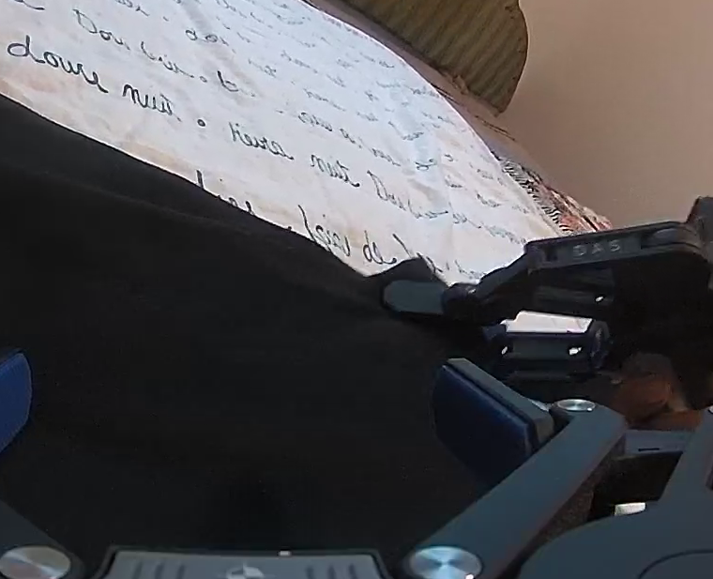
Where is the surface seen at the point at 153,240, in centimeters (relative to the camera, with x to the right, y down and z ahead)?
(-5.8, -1.4, 19.5)

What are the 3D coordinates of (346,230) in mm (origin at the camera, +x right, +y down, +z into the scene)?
(-5, -30, 359)

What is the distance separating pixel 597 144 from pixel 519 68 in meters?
0.41

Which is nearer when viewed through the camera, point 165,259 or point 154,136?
point 165,259

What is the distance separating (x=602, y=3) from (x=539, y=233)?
2.09 m

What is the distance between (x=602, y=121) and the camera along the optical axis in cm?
239.7

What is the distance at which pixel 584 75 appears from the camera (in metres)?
2.45

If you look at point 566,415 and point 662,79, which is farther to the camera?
point 662,79

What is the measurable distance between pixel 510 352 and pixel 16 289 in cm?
21.2

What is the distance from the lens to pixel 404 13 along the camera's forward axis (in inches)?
77.58

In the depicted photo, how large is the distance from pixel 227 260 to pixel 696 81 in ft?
8.00

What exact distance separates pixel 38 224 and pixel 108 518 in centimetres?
7.7

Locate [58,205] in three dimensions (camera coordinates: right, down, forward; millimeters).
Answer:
(-79, -21, 174)

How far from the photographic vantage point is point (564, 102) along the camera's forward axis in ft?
8.17

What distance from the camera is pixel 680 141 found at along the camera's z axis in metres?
2.21

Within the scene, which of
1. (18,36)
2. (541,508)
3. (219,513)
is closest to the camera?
(541,508)

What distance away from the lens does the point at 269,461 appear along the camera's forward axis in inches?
7.27

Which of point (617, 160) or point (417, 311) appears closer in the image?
point (417, 311)

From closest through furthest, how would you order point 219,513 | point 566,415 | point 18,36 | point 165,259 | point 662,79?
point 566,415, point 219,513, point 165,259, point 18,36, point 662,79

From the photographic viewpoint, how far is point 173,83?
0.35m

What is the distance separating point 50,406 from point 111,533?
0.106 ft

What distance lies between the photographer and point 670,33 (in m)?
2.25

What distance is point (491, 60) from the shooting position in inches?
92.99
